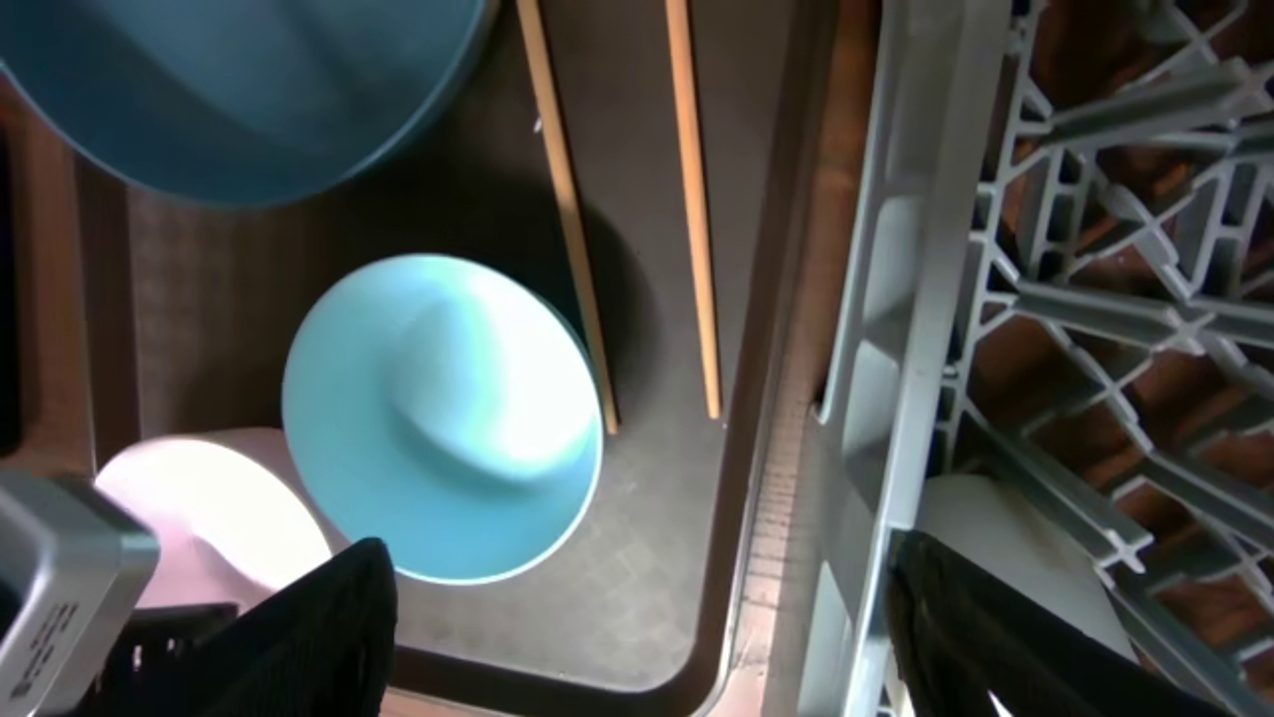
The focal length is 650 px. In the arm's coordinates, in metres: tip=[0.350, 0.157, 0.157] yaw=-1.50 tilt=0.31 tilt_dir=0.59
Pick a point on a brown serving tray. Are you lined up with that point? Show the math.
Brown serving tray: pixel (594, 636)
Where the gripper would land: (698, 379)
Gap right in the image ≈ -0.043 m
Gap up in the image ≈ -0.118 m
Image right, in the arm's axes = (cos(yaw), sin(yaw)) = (cos(-1.50), sin(-1.50)) = (0.071, -0.997)
Image up, in the arm's axes = (-sin(yaw), cos(yaw)) = (0.997, 0.071)
Move = gap right · image right + gap up · image up = -0.043 · (0.071, -0.997) + (-0.118) · (0.997, 0.071) = (-0.121, 0.034) m
New position = tip + move = (0.350, 0.157) + (-0.121, 0.034) = (0.229, 0.191) m
Distance to move = √((-0.121)² + 0.034²) = 0.126 m
Lined up (within 0.02 m)? 0.126 ≥ 0.02, so no
